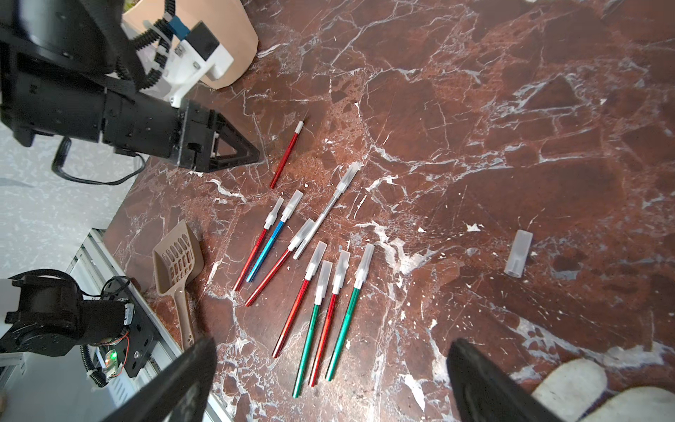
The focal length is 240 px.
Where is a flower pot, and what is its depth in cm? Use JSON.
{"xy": [240, 42], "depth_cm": 47.9}
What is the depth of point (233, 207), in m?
0.40
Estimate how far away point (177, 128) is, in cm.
25.1
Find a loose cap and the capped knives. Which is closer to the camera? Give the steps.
Loose cap: at (518, 257), depth ≈ 21.5 cm
Capped knives: at (347, 323), depth ≈ 26.1 cm
Depths: 21.5 < 26.1
Answer: loose cap
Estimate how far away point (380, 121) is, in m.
0.33
